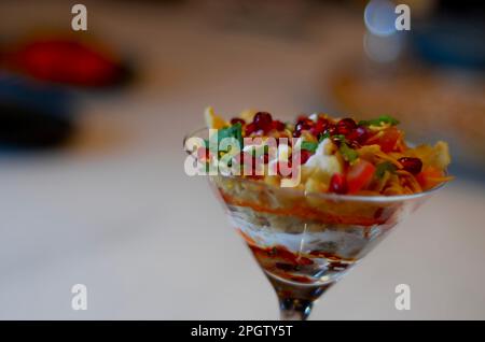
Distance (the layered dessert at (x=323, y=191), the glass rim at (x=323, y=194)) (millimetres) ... 5
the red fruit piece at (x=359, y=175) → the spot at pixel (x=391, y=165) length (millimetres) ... 18
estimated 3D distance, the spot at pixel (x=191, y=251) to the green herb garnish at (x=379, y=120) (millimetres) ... 211
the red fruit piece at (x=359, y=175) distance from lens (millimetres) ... 419
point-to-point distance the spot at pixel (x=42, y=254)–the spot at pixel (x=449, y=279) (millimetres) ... 252
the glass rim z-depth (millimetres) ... 411
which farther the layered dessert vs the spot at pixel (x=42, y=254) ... spot at pixel (x=42, y=254)
